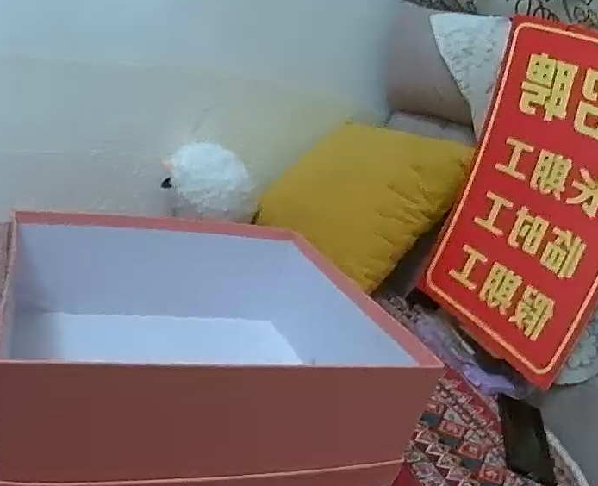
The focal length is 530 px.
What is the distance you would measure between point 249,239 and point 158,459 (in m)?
0.367

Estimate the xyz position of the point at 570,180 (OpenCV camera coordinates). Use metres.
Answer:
(0.429, -0.117, 0.751)

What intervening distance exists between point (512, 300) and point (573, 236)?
145mm

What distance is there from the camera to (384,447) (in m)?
0.444

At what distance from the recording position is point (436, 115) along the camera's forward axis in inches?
44.06

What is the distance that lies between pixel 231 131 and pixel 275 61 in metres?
0.188

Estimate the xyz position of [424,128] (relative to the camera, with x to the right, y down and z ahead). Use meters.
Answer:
(0.287, -0.259, 1.151)

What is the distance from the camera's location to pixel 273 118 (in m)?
1.153

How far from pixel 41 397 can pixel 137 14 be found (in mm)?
873

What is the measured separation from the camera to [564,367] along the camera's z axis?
2.387 ft

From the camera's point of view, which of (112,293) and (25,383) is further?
(112,293)

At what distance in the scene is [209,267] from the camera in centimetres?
66.0

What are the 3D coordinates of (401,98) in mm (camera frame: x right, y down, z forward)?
(251, -341, 1208)

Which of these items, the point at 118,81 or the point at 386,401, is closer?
the point at 386,401

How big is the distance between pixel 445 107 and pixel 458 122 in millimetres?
40

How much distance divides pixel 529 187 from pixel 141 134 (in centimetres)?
71.8

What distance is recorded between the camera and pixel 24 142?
2.943ft

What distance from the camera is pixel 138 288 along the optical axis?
626 millimetres

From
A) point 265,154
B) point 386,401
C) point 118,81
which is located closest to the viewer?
point 386,401

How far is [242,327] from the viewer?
2.259ft

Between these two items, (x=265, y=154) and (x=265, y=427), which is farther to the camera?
(x=265, y=154)

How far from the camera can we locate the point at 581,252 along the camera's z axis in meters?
0.717

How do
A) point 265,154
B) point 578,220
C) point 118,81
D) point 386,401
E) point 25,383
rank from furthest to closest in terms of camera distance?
point 265,154
point 118,81
point 578,220
point 386,401
point 25,383
